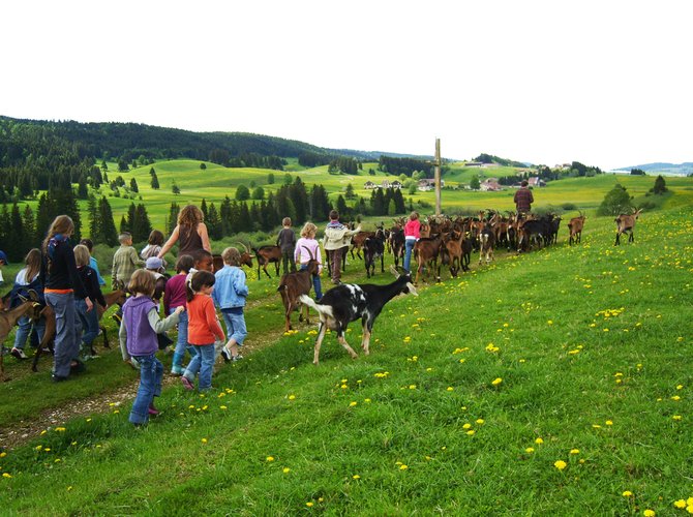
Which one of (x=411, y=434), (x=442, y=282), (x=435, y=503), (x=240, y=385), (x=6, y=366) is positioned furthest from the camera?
(x=442, y=282)

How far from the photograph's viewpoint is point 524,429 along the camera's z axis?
17.2ft

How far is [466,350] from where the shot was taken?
26.3 ft

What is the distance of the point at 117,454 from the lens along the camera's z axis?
20.9 feet

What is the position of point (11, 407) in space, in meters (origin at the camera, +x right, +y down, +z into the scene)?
(-5.56, 2.48, 8.12)

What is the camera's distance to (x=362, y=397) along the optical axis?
6418 mm

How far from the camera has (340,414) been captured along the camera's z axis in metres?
6.11

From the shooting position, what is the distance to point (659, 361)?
6.67 metres

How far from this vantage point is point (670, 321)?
8.14 meters

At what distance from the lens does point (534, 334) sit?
28.2ft

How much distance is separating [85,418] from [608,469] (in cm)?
723

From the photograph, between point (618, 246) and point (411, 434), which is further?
point (618, 246)

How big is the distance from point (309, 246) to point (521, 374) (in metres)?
7.91

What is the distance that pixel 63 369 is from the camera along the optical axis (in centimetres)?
929

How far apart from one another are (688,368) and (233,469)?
577cm

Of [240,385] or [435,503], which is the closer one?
[435,503]

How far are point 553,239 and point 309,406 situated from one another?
2087cm

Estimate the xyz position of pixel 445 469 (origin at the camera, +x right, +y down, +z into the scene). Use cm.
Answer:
(95, 203, 470)

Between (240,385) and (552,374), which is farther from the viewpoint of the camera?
(240,385)

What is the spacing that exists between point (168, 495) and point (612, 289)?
10.2 meters

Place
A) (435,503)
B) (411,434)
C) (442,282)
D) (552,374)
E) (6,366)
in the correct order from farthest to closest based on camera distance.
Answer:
(442,282) > (6,366) > (552,374) > (411,434) > (435,503)

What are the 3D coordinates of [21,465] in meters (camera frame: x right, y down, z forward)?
(-4.29, 2.74, 6.46)

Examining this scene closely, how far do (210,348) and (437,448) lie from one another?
173 inches
